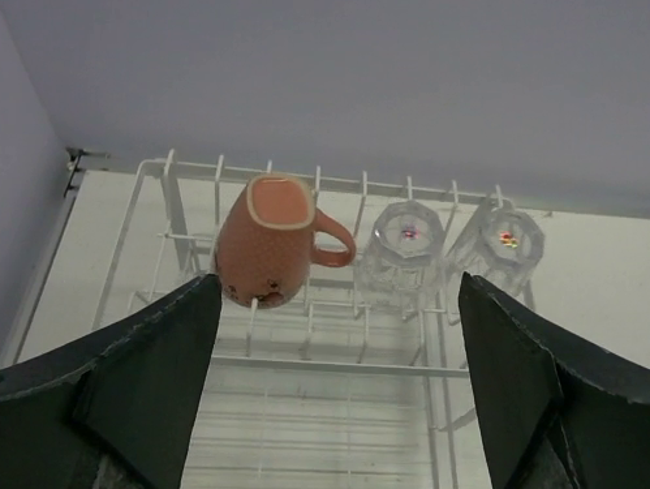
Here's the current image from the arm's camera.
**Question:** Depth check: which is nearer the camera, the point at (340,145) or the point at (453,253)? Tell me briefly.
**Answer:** Looks like the point at (453,253).

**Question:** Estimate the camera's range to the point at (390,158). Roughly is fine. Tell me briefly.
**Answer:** It's roughly 711 mm from the lens.

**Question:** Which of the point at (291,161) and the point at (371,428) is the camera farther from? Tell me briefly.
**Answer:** The point at (291,161) is more distant.

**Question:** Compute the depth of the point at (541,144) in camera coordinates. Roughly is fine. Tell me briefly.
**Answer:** Estimated at 673 mm.

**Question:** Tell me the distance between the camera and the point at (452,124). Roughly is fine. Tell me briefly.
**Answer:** Close to 650 mm.

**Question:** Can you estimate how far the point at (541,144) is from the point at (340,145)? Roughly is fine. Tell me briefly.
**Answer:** roughly 277 mm

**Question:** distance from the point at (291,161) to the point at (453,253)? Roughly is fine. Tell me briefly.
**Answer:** They're about 393 mm apart.

